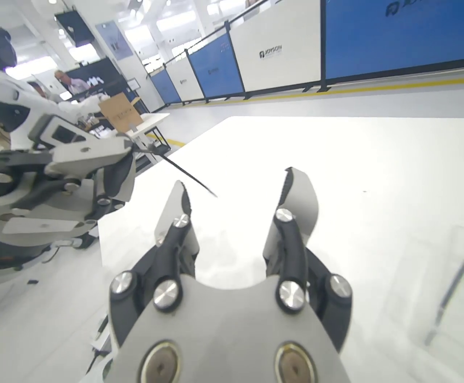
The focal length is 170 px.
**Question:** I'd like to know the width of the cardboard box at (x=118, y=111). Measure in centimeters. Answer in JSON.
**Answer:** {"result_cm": 23}

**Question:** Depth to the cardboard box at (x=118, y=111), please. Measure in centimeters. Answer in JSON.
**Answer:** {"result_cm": 135}

